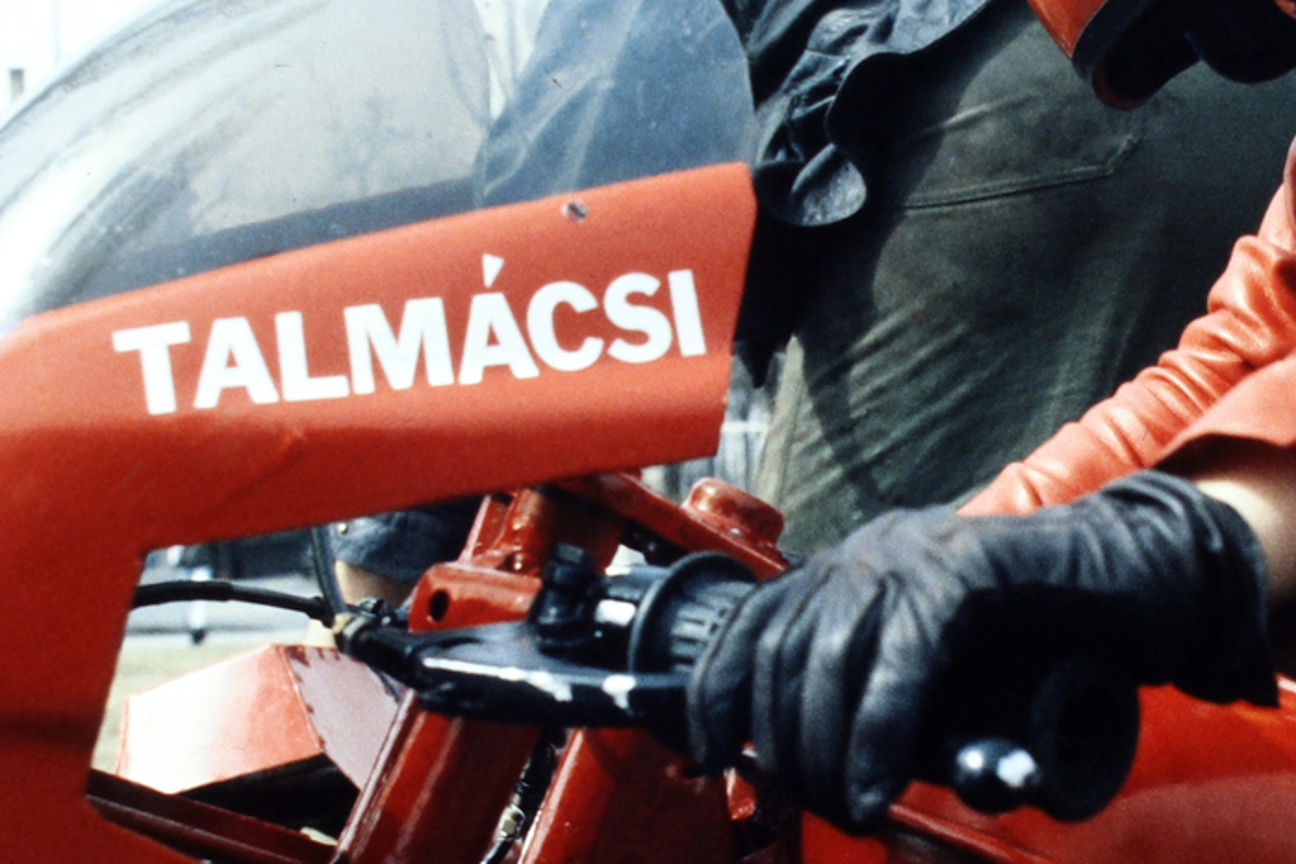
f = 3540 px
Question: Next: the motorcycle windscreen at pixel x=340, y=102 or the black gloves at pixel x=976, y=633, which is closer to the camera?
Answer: The black gloves.

